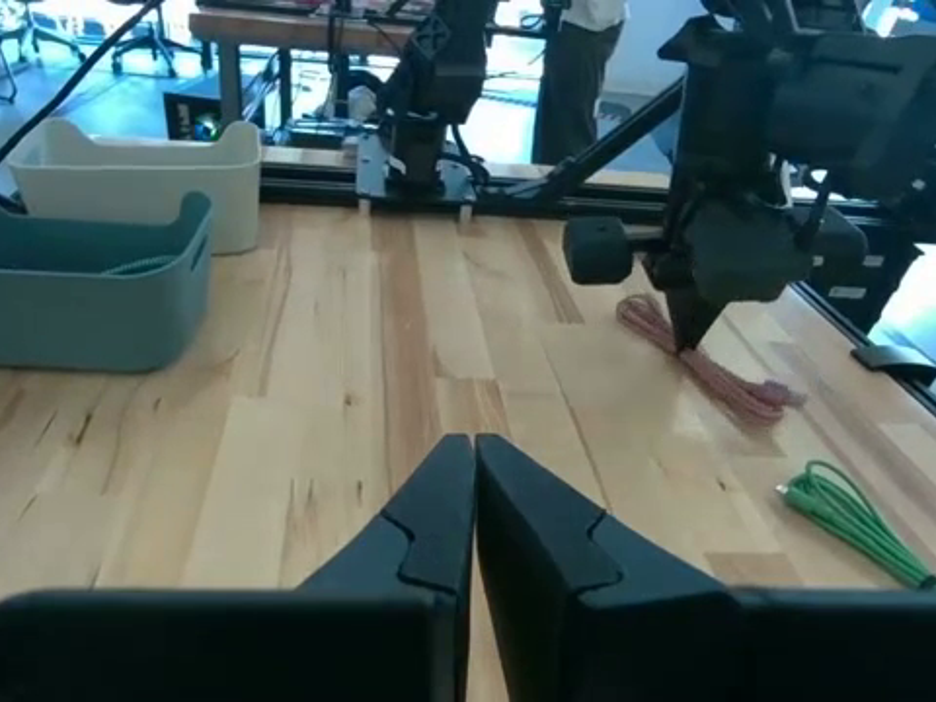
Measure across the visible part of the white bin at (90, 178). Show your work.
Physical size ≈ 18.2 cm
Edge pixels: (16, 184), (258, 187)
Apparent size = sqrt((258 - 16)^2 + (187 - 184)^2) = 242 px
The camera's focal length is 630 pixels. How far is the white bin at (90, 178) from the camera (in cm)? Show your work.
Depth = focal length * physical size / apparent size = 630 * 18.2 / 242 = 47.4 cm
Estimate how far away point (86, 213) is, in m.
0.494
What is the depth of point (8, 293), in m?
0.362
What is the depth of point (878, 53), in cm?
29.0
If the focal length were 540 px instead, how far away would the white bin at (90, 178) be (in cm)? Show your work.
Depth = focal length * physical size / apparent size = 540 * 18.2 / 242 = 40.6 cm
